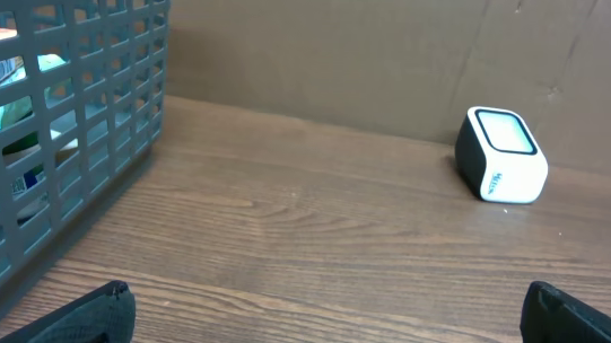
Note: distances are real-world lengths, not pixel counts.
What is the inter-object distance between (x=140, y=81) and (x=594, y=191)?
638 millimetres

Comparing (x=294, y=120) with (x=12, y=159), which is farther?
(x=294, y=120)

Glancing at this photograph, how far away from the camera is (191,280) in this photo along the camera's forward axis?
12.01 inches

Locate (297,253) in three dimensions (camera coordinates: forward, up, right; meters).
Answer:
(0.347, -0.077, -0.007)

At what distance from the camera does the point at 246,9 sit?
0.562 metres

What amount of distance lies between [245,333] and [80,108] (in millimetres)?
199

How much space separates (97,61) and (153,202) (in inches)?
6.23

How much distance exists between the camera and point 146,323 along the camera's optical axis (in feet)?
0.875

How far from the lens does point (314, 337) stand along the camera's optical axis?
0.896 feet

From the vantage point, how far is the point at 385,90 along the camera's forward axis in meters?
0.590

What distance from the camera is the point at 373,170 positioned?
502 millimetres

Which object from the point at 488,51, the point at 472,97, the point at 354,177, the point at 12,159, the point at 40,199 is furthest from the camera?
the point at 472,97

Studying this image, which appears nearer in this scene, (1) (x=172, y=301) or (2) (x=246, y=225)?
(1) (x=172, y=301)

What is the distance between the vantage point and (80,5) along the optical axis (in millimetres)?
249

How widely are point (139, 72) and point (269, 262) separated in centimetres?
20.7

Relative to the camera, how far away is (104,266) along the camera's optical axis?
0.305 metres

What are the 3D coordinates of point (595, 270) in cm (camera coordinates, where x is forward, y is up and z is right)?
(37.9, -10.7, 31.5)

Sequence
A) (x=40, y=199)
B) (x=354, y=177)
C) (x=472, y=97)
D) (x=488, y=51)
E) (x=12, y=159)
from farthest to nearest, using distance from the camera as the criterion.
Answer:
(x=472, y=97)
(x=488, y=51)
(x=354, y=177)
(x=40, y=199)
(x=12, y=159)

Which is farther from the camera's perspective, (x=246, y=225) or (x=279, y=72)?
(x=279, y=72)

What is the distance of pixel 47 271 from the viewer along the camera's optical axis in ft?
0.965

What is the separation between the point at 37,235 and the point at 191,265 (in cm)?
11.1

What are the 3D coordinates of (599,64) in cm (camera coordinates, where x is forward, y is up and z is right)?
(52.1, 15.9, 43.9)

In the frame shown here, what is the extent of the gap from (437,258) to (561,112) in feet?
1.269
